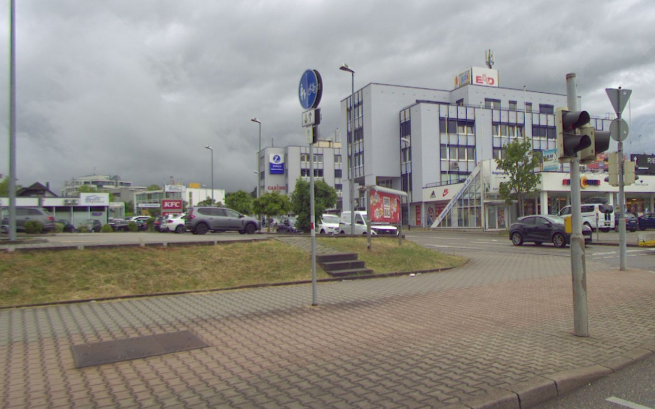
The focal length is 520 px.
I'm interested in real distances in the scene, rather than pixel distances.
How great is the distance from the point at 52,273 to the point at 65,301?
1.17m

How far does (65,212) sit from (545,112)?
5975 cm

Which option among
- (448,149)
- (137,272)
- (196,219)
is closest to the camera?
(137,272)

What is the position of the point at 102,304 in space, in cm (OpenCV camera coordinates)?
(-336, 146, 816)

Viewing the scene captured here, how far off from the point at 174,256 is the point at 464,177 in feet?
145

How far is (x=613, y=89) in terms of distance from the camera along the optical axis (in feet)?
42.8

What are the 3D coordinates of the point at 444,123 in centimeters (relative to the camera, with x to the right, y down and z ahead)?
(1349, -897, 5935)

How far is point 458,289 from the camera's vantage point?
9.24m

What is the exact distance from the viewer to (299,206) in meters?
27.1

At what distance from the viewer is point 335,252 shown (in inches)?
460

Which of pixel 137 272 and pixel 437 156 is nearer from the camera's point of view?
pixel 137 272

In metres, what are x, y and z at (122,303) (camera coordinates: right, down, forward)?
(-3.13, 1.46, 8.28)

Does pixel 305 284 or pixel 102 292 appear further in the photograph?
pixel 305 284

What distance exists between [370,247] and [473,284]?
401 cm

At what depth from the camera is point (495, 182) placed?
138ft

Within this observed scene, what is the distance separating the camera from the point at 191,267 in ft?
33.8

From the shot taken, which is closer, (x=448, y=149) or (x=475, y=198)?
(x=475, y=198)

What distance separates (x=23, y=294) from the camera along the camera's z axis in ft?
28.8

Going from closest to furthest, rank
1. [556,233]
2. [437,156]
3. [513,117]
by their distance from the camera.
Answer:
[556,233]
[437,156]
[513,117]

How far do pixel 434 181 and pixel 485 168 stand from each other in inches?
606

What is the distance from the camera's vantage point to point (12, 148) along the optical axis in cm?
1300

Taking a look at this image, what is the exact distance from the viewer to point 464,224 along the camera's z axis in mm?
45527

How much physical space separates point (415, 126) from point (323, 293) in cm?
5256
